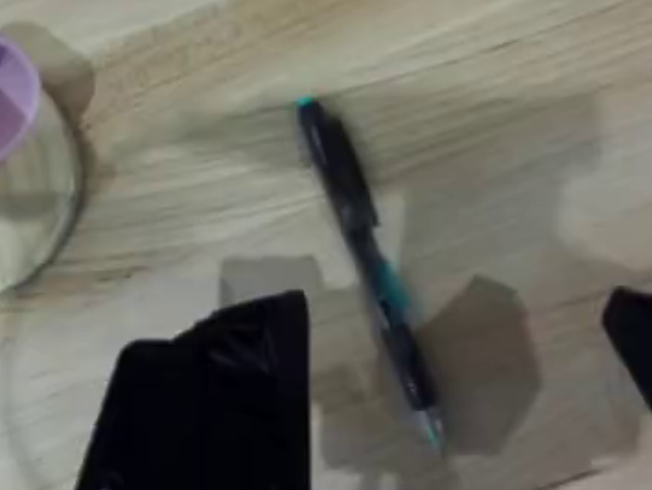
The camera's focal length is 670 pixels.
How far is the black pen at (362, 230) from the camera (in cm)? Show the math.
Actual size ~ 14.3 cm
Opposite edges: (310, 98), (443, 434)
Size in the image = sqrt((443 - 310)**2 + (434 - 98)**2) = 361 px
Distance from the camera = focal length * actual size / size in the image = 670 * 14.3 / 361 = 26.5 cm
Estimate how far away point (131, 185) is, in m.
0.273
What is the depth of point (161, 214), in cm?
27.3
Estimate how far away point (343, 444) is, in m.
0.269
